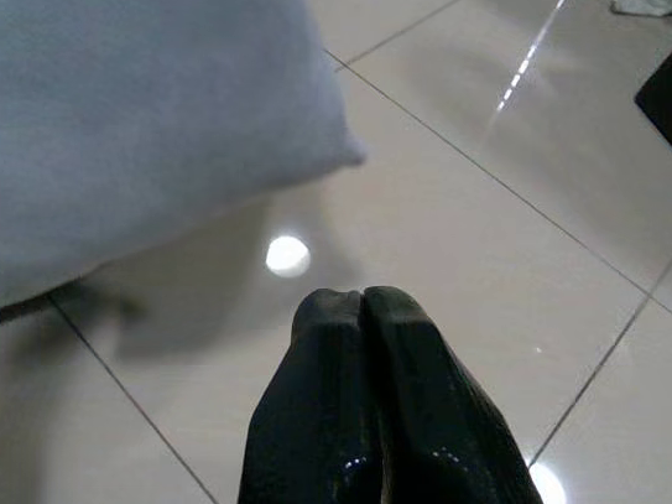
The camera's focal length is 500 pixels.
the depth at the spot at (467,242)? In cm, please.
About 69.5 cm
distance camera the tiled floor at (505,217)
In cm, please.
About 73.3 cm
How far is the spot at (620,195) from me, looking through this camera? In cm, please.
About 79.5 cm
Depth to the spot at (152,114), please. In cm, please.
About 27.4 cm
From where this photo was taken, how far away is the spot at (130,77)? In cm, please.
About 26.3 cm
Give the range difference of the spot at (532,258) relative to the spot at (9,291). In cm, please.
About 41.0 cm
